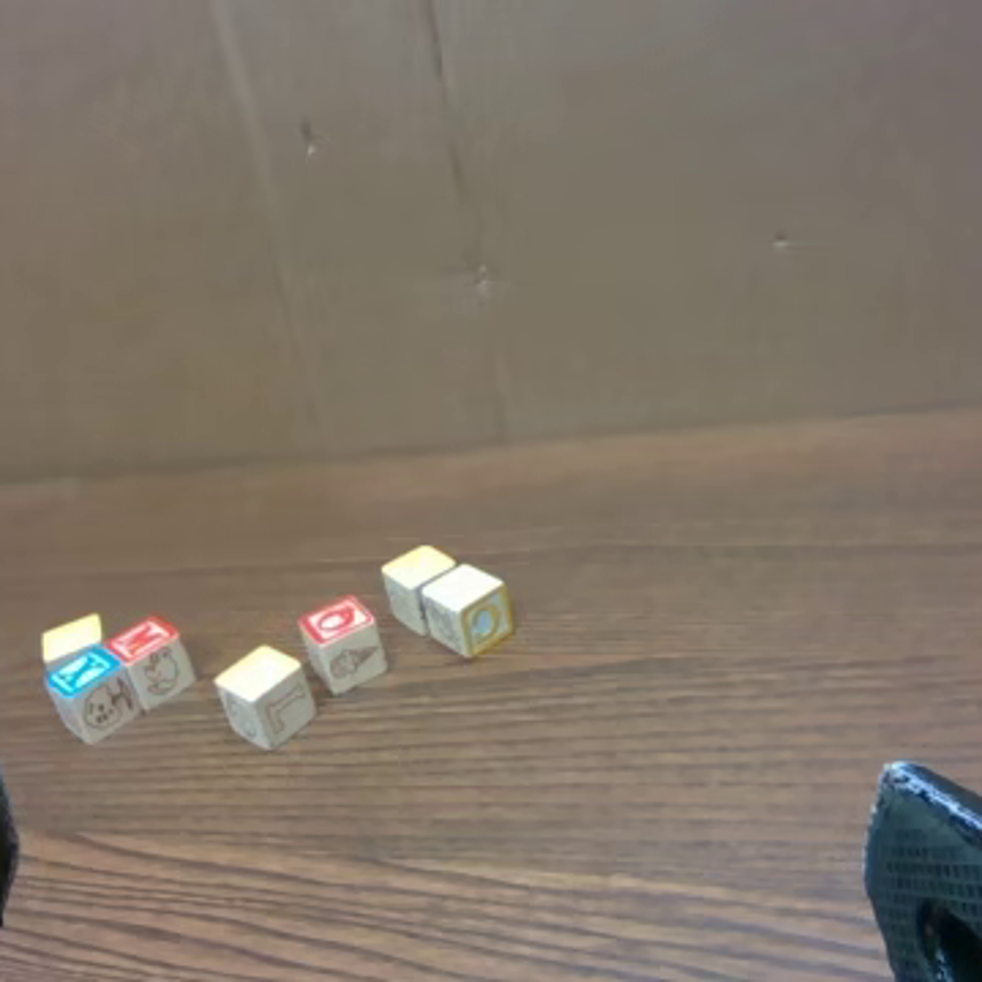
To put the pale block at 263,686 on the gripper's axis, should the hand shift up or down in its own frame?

Down.

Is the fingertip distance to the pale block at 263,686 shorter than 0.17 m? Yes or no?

No.

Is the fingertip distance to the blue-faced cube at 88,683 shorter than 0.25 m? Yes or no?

No.

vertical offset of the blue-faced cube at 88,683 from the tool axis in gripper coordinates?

0.187 m down.

